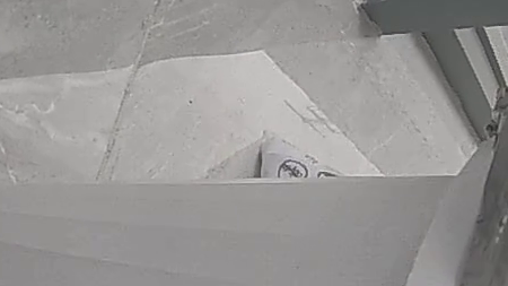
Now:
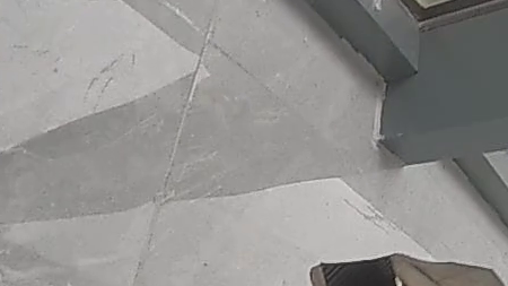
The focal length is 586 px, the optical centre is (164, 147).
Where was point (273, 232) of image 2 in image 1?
[259, 77]
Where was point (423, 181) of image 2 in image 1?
[396, 52]
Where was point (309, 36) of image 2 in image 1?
out of view
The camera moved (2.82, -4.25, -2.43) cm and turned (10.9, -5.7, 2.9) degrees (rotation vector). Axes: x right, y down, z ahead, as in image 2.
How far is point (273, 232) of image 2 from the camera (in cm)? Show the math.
In image 1: (259, 77)
Lens distortion: small
Corrected for the turn = (259, 77) rotated by (-10.9, 5.7, -2.9) degrees = (319, 182)
Parallax in y = 182 - 232 = -50 px
Pixels from centre = 182 - 147 = 35 px
Depth = (focal length * move down - pixels from centre * move ahead) / parallax = (586 * (-4.25) - 35 * (-2.43)) / (-50) = (-2490.5 - (-85.05)) / (-50) = -2405.45 / (-50) = 48.1 cm
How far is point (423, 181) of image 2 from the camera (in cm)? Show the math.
In image 1: (396, 52)
Lens distortion: too large to triangulate
Estimated depth: about 69.1 cm
